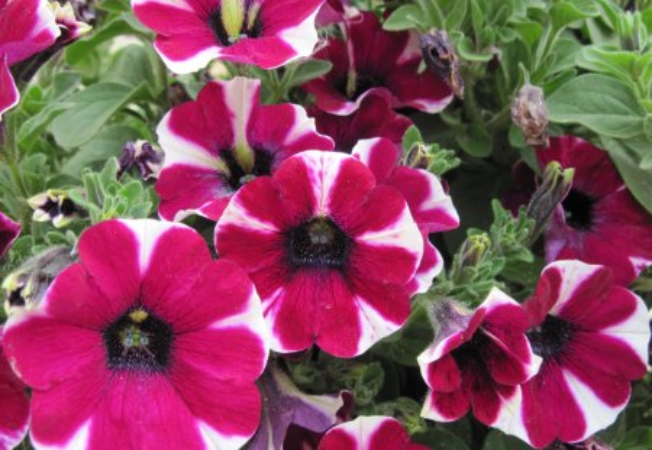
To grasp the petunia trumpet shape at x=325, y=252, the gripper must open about 2.3 inches.
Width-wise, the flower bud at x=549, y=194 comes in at 0.4 inches.
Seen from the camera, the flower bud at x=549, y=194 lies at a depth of 18.4 inches.
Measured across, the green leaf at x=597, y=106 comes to 0.8 inches.
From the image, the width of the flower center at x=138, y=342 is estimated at 0.8 inches.
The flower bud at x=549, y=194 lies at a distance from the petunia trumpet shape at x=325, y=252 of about 3.6 inches.
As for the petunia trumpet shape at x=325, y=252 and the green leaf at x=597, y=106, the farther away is the green leaf.
